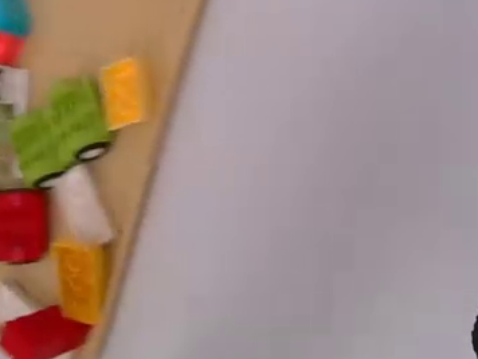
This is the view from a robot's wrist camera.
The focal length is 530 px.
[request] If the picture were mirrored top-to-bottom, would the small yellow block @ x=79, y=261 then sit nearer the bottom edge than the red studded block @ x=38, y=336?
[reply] yes
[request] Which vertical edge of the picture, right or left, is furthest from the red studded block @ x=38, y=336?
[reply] right
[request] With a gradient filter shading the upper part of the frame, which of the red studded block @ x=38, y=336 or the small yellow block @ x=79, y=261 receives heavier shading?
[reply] the small yellow block
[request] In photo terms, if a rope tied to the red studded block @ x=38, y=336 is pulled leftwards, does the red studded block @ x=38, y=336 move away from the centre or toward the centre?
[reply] away from the centre
